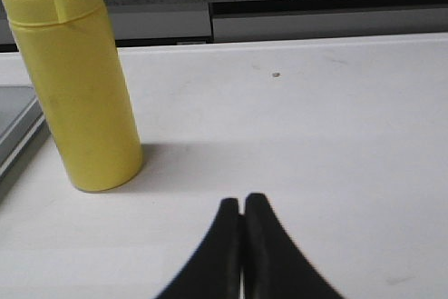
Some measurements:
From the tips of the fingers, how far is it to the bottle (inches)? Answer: 9 in away.
